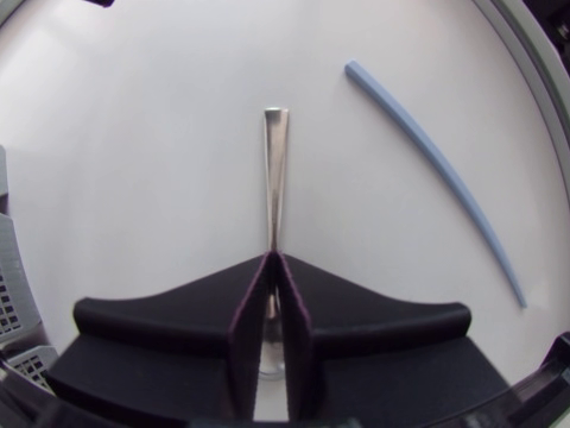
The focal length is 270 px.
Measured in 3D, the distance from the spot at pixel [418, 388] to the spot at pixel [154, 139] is 14 cm.
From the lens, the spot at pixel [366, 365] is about 4 cm away.
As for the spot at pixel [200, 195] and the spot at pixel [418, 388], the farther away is the spot at pixel [200, 195].
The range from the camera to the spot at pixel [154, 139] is 12 cm.
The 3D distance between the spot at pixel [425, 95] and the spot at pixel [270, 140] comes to 8 cm.
